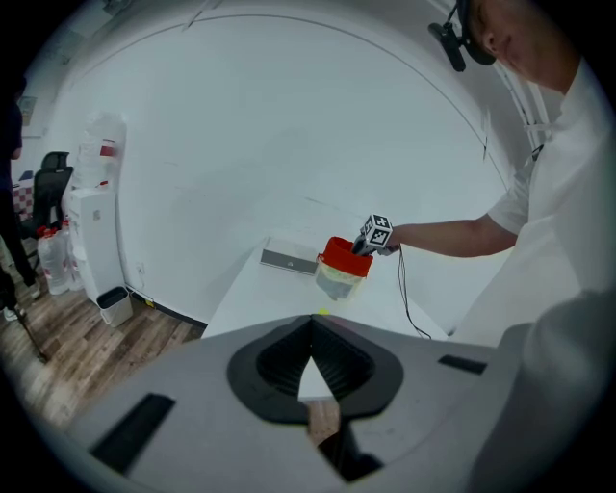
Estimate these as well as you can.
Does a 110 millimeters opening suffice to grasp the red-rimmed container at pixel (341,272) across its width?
nope
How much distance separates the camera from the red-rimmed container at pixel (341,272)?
~0.466 meters
